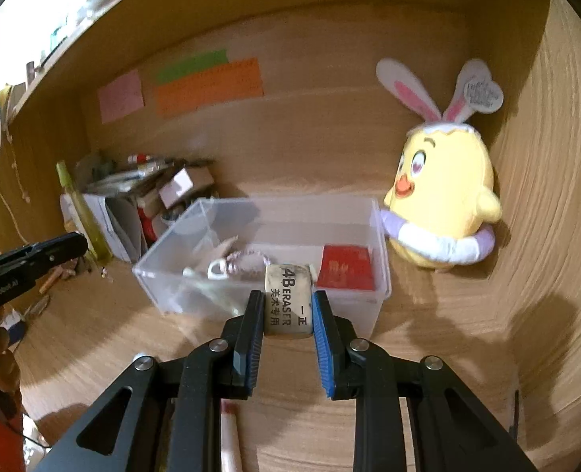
Operator: Check which of the spot at pixel (448, 293) and the spot at pixel (186, 186) is farther from the camera. Format: JSON
Robot: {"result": "spot at pixel (186, 186)"}
Operator: At what distance from the camera does the spot at pixel (209, 360) appear? Report lengths in centimeters. Format: JSON
Robot: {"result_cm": 6.5}
Operator: How far is the spot at pixel (109, 87) from me, looking through this camera? Report lengths in centimeters. Format: JSON
Robot: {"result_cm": 33.9}
Operator: Please give distance of the spot at pixel (186, 186) from the spot at pixel (343, 432). Report lengths in centimeters. Format: JSON
Robot: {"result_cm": 38.1}
Operator: What's the camera depth reading for the spot at pixel (343, 432)? Report lengths in centimeters. Format: JSON
Robot: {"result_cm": 14.7}
Operator: Find the distance between the spot at pixel (432, 248) and the camera. Report lengths in centimeters. Format: JSON
Robot: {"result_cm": 20.7}
